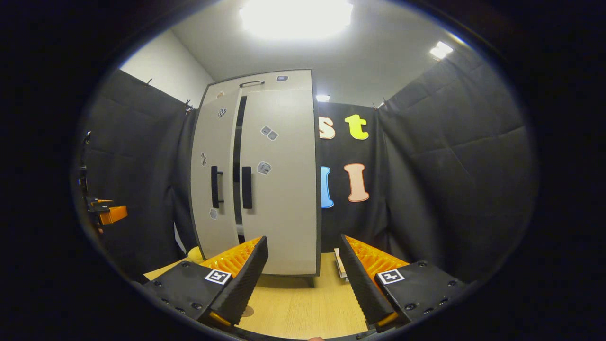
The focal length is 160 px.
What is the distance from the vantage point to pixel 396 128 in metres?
0.97

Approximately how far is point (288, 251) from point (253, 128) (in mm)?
492

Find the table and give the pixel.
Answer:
(303,303)

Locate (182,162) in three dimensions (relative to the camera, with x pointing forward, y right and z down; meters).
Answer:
(0.998, -1.053, -0.112)

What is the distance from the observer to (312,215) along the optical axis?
0.47 m

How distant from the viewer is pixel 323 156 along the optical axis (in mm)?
1062

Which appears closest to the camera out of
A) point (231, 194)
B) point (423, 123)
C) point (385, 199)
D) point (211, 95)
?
point (231, 194)

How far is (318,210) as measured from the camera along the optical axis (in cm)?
47.3

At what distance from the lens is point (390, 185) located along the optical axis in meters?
1.03

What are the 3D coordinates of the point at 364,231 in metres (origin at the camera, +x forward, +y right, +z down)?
(1.015, 0.475, 0.505)

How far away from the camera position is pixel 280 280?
0.54 metres

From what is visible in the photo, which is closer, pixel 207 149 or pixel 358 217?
pixel 207 149

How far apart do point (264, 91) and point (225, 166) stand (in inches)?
14.01

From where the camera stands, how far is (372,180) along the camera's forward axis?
1.11 m

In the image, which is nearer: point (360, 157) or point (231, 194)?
point (231, 194)

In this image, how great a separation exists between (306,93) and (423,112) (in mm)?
774

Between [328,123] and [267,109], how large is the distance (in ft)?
2.53

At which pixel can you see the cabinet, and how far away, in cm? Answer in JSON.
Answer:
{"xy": [265, 170], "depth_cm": 46.2}

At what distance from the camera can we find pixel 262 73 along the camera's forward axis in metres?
0.55
